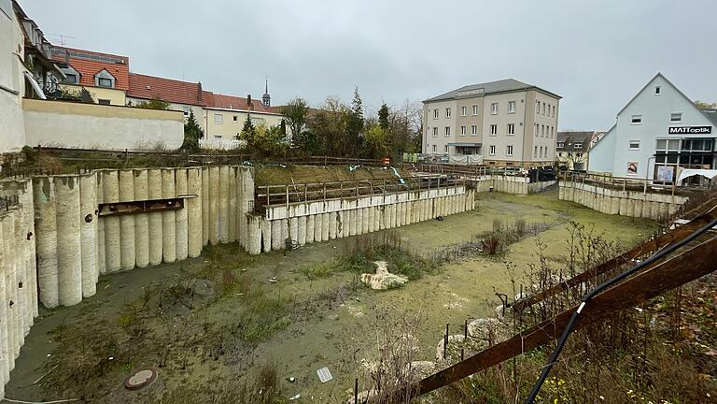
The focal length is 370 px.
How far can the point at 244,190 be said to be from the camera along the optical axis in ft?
54.5

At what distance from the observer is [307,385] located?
7.56m

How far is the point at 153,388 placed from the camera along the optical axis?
7.52m

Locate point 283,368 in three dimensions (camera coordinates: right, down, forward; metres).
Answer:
(-1.64, 3.64, 8.17)

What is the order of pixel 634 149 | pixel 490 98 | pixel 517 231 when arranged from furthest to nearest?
pixel 490 98 → pixel 634 149 → pixel 517 231

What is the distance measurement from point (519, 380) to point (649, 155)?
35625 millimetres

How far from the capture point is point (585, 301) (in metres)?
3.25

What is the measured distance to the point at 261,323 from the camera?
1009 cm

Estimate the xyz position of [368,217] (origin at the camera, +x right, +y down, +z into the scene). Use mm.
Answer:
(536, 842, 20453)

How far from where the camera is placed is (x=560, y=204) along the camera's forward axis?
30.1m

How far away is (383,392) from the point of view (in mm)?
5070

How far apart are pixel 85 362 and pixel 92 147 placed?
41.7ft

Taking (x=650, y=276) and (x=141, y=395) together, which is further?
(x=141, y=395)

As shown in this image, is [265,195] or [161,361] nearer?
[161,361]

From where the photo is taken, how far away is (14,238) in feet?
27.1

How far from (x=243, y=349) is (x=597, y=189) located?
91.7 feet

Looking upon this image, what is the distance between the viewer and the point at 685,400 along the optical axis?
442cm

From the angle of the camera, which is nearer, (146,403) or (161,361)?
(146,403)

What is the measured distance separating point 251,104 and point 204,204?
28489mm

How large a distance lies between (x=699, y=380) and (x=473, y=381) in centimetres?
275

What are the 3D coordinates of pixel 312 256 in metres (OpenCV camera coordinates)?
(-1.99, 2.36, 16.14)

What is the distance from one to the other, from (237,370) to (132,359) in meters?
2.50

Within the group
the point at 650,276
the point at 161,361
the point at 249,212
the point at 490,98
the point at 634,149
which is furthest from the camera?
the point at 490,98
